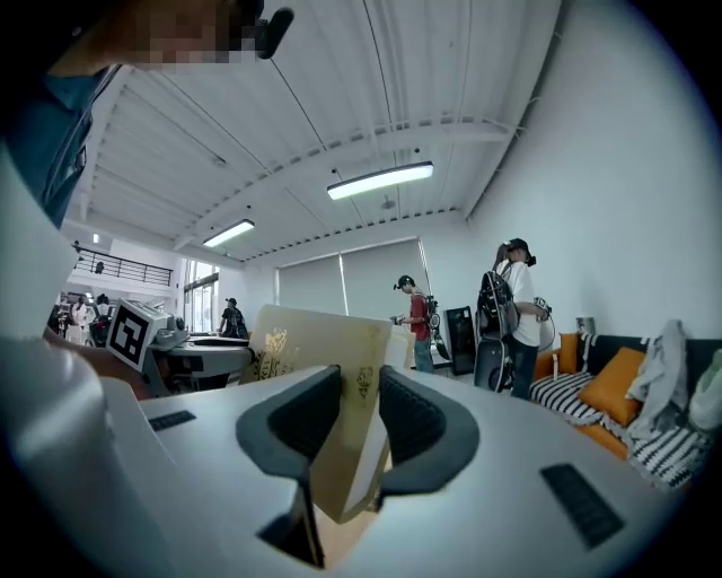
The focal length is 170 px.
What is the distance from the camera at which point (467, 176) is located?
79.90 inches

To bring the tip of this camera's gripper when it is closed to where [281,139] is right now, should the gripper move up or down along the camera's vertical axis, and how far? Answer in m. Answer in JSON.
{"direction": "up", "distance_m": 1.492}

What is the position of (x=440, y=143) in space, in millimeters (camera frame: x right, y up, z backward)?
(776, 1450, -1341)

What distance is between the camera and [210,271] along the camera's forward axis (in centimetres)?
483.5

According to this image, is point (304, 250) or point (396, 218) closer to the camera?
point (396, 218)

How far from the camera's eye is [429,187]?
2.306 m

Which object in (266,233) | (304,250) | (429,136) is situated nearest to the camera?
(429,136)

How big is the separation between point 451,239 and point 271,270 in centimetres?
411.0

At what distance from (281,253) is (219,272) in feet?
8.375

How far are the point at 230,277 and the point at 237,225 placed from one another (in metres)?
3.119

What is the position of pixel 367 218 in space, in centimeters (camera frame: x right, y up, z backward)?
(6.3, 128.0, -305.4)

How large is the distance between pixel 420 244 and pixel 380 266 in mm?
916

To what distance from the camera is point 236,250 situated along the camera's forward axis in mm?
3340

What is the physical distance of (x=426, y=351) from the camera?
6.507 ft

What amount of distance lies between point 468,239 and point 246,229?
3.850 m

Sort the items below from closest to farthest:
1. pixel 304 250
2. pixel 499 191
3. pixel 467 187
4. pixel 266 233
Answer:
pixel 499 191 → pixel 467 187 → pixel 266 233 → pixel 304 250

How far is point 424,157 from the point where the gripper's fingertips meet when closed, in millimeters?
2404

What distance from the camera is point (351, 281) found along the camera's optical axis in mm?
3593

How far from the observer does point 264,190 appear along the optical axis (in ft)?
5.602

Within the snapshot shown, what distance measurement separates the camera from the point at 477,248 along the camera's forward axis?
292.3cm

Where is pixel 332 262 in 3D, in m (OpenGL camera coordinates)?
(-0.701, 0.546, -3.727)

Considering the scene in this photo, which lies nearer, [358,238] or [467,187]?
[467,187]

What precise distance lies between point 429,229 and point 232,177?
10.842 feet

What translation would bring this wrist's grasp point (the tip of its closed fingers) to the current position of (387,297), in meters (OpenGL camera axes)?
(0.482, -0.156, -3.280)

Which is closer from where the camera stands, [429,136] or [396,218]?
[429,136]

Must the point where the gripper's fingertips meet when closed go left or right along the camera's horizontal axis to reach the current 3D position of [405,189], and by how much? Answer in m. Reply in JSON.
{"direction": "right", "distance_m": 0.633}

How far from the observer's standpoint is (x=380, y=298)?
11.205 feet
